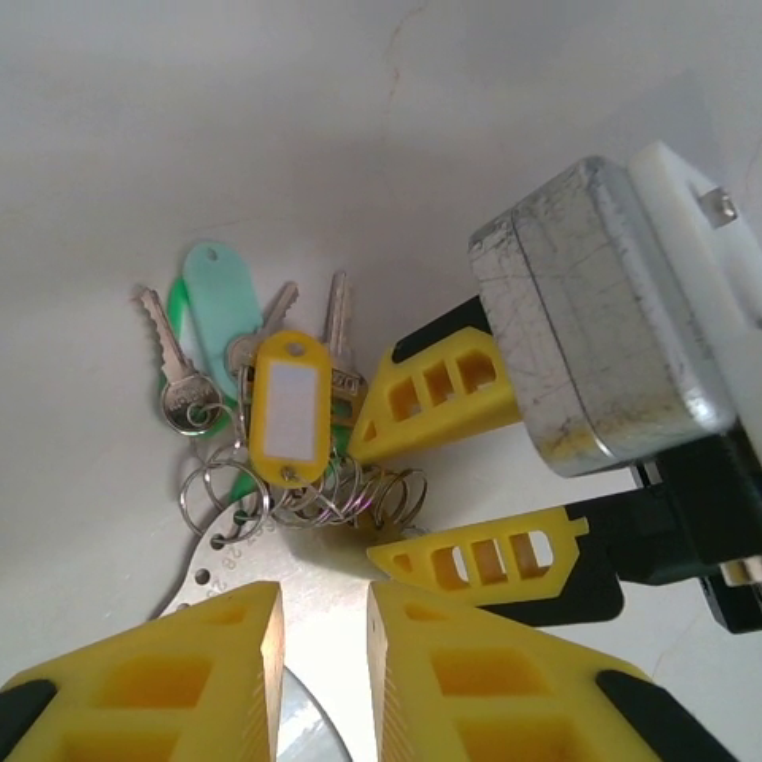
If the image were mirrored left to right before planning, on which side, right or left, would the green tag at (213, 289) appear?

Right

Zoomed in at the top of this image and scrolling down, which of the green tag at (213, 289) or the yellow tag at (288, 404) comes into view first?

The green tag

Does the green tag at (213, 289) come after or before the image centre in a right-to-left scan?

After

